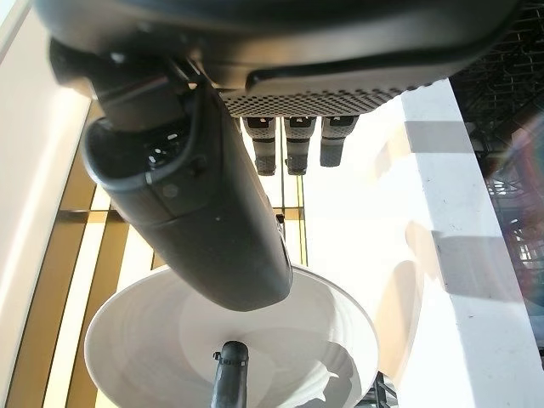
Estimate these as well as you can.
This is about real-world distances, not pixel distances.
How far would I have to move to get from point (134, 362) to point (105, 362) in a straight line?
Answer: The distance is about 2.2 centimetres.
Say the depth of point (226, 69).
Answer: 5.1 centimetres.
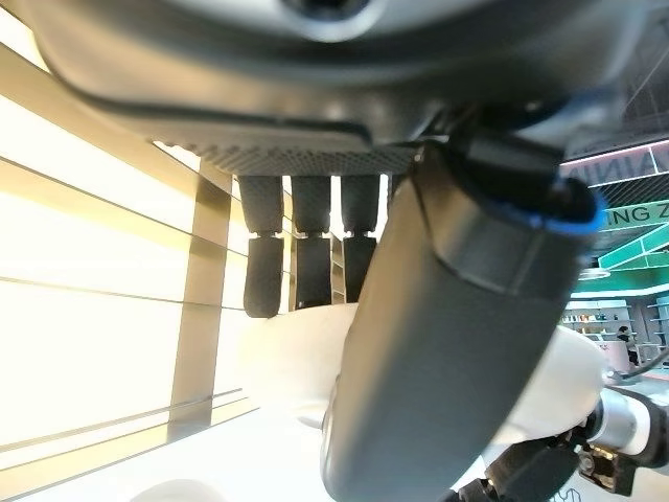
How far would I have to move to get from point (317, 418) to point (321, 165) in a straight line?
Answer: The distance is about 8.4 centimetres.
Say the depth of point (317, 418).
Answer: 11.0 centimetres.
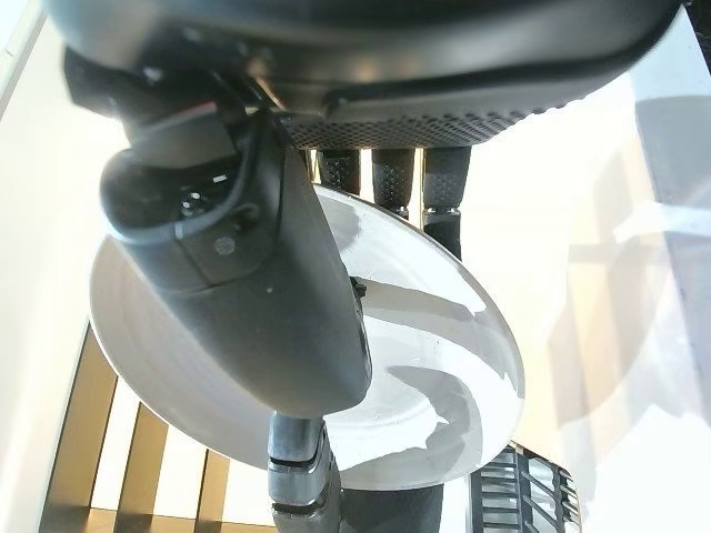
How far would I have to move to get from point (640, 144) to point (361, 468) in a straight line?
Answer: The distance is about 20.7 centimetres.
Say the depth of point (286, 380).
Answer: 7.6 centimetres.
